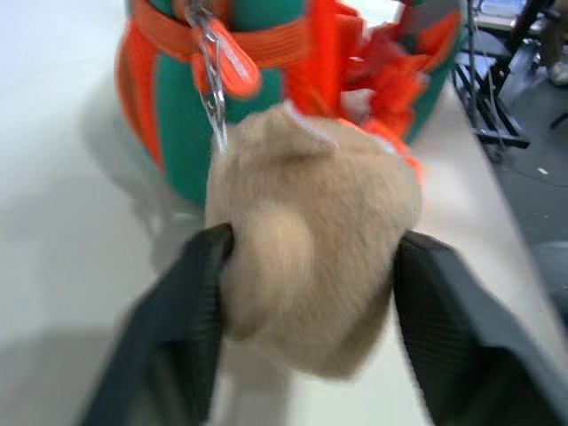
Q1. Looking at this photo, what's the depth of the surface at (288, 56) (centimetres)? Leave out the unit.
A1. 14.3

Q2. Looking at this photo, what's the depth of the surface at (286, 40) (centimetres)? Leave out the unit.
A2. 13.8

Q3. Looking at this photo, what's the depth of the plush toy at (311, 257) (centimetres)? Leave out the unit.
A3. 8.4

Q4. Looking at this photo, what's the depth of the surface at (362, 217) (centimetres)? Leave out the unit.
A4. 8.4

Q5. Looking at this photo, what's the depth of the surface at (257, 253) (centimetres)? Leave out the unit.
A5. 7.9

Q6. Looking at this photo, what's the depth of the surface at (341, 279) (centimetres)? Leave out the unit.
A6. 8.3

